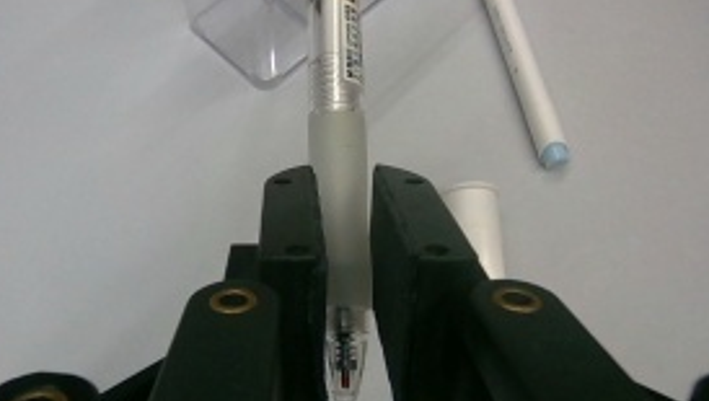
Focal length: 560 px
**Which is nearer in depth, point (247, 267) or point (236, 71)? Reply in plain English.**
From the camera's viewpoint, the closer of point (247, 267) and point (236, 71) is point (247, 267).

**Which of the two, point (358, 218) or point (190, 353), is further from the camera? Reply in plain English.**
Seen from the camera, of point (358, 218) and point (190, 353) the further one is point (358, 218).

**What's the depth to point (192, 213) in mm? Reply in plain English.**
From where the picture was taken, point (192, 213) is about 239 millimeters away.

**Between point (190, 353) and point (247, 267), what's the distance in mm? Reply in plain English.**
From point (190, 353) to point (247, 267) it is 25 millimeters.

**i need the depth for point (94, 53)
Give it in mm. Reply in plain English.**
The camera's distance to point (94, 53) comes out to 272 millimeters.

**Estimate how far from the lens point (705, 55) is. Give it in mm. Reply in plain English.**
The camera sees point (705, 55) at a depth of 298 millimeters.

